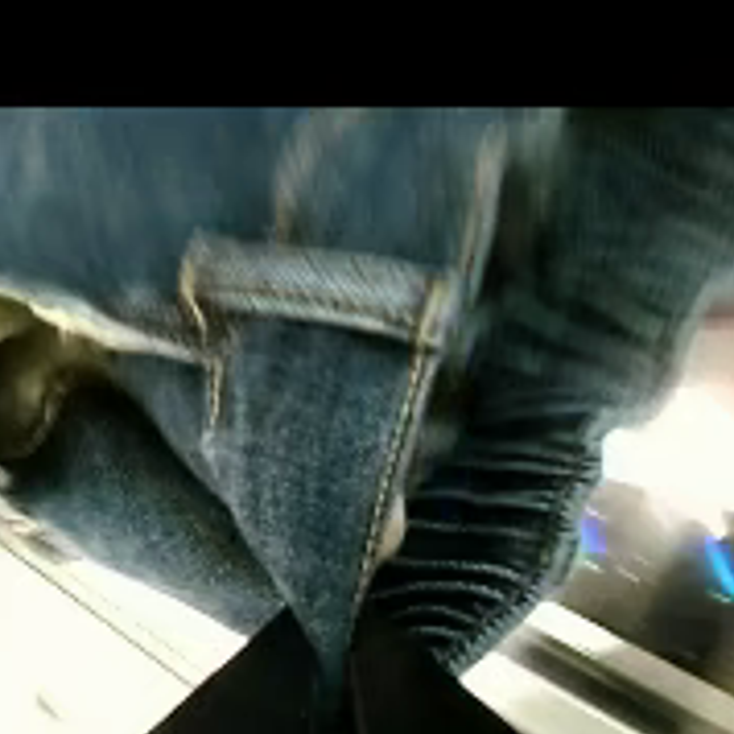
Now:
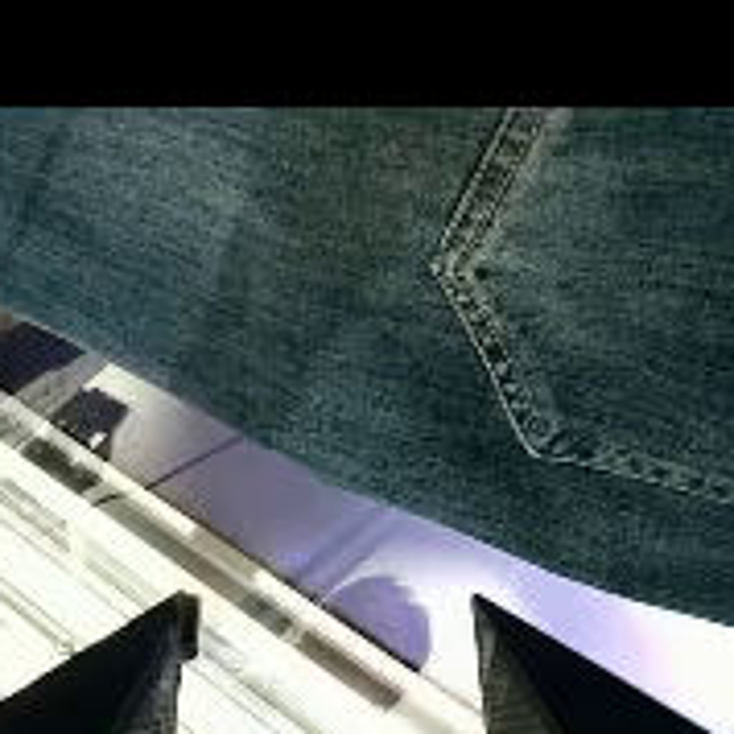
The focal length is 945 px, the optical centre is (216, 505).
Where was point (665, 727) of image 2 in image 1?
on the gripper
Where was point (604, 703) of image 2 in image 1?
on the gripper
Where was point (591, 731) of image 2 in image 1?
on the gripper
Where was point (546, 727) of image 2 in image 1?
on the gripper
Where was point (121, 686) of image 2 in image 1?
on the gripper
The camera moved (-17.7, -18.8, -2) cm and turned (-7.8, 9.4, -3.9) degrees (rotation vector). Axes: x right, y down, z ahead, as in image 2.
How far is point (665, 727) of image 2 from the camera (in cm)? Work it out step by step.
In image 1: it moves with the camera, so can't triangulate
Estimated depth ≈ 11.4 cm
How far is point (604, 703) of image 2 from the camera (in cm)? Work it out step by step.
In image 1: it moves with the camera, so can't triangulate
Estimated depth ≈ 12.1 cm
